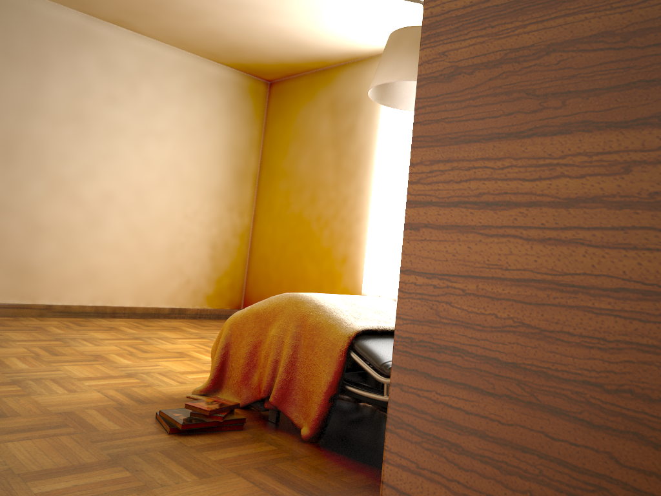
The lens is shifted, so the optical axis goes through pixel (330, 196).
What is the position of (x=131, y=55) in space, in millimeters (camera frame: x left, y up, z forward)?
(1740, 1230, 4982)

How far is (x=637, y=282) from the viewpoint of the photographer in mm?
178

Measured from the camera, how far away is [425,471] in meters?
0.22

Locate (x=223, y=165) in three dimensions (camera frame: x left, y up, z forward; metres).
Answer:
(1.05, 0.31, 5.62)

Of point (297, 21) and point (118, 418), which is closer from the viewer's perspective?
point (118, 418)

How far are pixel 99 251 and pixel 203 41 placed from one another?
2.02 m

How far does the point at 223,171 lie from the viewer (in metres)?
5.62

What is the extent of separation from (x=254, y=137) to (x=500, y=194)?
5756 millimetres

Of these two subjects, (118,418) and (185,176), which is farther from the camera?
(185,176)

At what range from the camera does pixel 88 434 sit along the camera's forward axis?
189 cm

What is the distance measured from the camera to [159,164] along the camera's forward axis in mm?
5148

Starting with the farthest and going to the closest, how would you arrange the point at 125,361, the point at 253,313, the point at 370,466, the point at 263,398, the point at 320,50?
the point at 320,50, the point at 125,361, the point at 253,313, the point at 263,398, the point at 370,466

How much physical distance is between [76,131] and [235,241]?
1829mm

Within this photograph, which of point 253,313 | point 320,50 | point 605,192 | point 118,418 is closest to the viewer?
point 605,192

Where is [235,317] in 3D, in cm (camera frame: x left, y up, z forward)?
(42, -54, 254)

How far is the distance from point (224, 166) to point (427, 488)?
553 cm

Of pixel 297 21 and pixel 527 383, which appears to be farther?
pixel 297 21

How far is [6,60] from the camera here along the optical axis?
14.1 ft

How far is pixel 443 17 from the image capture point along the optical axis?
251 mm

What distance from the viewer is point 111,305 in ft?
15.9

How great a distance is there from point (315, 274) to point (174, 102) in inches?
80.7

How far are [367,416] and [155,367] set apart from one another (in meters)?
1.23

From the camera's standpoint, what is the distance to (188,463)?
173 centimetres
